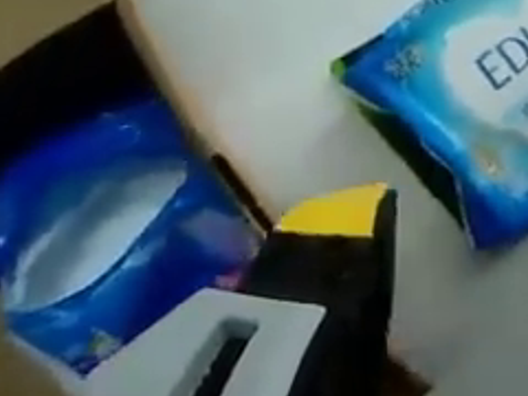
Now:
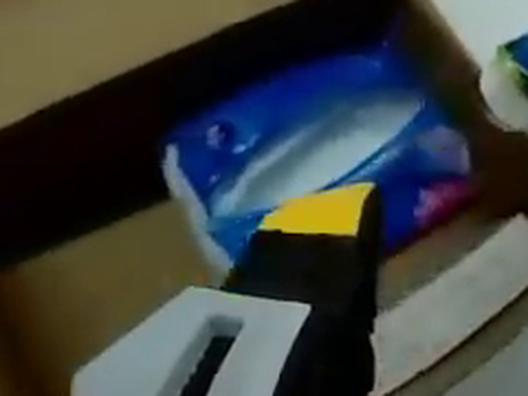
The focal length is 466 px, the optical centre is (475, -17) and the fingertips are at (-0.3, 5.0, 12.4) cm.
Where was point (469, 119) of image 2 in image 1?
[240, 194]
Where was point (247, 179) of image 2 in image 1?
[23, 271]
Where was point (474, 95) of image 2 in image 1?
[221, 170]
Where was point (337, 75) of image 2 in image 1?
[89, 143]
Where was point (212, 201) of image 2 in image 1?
[2, 293]
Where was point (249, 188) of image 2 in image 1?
[28, 280]
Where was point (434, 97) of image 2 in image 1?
[196, 165]
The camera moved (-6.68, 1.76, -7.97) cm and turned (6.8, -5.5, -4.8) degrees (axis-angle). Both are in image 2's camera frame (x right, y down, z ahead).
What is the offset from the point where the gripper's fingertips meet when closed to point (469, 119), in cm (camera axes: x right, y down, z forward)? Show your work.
In image 1: (240, 194)
Lens distortion: too large to triangulate
Estimated depth ≈ 20.1 cm
Right of the camera ≈ -0.3 cm
Down from the camera ≈ 6.1 cm
Offset = (right, down, depth) - fingertips = (-0.3, 6.1, 20.1) - (-0.3, 5.0, 12.4) = (0.0, 1.1, 7.7) cm
If I closed now, would that point be between the fingertips? no
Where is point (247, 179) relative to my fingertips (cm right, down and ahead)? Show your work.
In image 1: (23, 271)
Lens distortion: too large to triangulate
Estimated depth ≈ 16.0 cm
Right of the camera ≈ -9.2 cm
Down from the camera ≈ 8.0 cm
Offset = (right, down, depth) - fingertips = (-9.2, 8.0, 16.0) - (-0.3, 5.0, 12.4) = (-8.9, 3.0, 3.6) cm
If I closed now, would that point be between the fingertips? no
